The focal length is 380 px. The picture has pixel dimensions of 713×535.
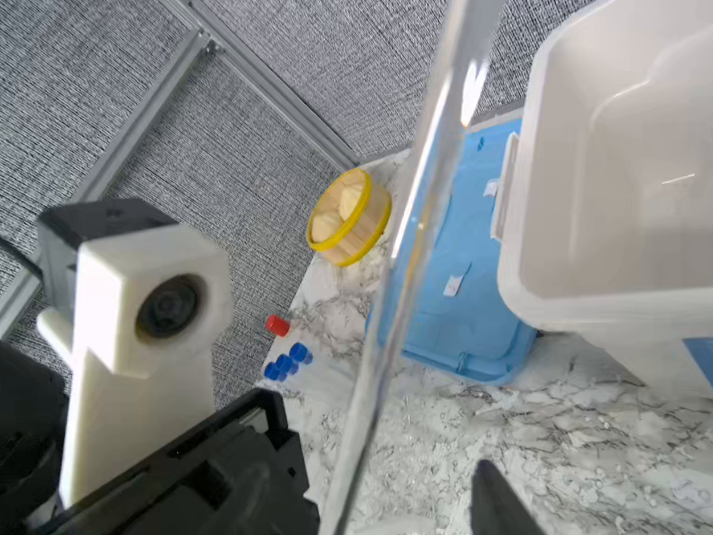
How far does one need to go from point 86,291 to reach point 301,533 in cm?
8.3

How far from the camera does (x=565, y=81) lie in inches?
11.26

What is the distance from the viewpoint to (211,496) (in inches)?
5.02

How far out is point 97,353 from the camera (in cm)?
10.0

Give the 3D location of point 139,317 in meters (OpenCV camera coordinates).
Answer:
(-0.057, 0.012, 0.102)

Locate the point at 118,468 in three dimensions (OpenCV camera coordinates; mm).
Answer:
(-78, 61, 126)

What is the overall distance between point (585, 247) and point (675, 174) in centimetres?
16.2

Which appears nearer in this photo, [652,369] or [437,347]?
[652,369]

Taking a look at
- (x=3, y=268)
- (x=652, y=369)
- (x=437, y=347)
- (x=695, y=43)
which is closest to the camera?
(x=652, y=369)

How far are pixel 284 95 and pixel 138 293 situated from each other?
816 millimetres

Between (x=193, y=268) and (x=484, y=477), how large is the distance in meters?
0.089

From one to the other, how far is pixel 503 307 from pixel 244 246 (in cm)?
56.9

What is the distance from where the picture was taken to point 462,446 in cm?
37.0

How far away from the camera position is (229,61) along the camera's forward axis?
2.556 feet

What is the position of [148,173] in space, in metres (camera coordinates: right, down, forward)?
(-0.377, -0.160, 0.703)

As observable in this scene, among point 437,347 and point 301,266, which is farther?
point 301,266

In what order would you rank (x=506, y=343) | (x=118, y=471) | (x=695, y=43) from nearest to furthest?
(x=118, y=471), (x=695, y=43), (x=506, y=343)

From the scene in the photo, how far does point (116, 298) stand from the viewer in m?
0.093

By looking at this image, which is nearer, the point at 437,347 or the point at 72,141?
the point at 437,347

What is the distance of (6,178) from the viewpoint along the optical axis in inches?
23.26

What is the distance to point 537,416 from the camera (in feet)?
1.087

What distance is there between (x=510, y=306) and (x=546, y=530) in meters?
0.199

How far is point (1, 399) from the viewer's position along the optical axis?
149 millimetres
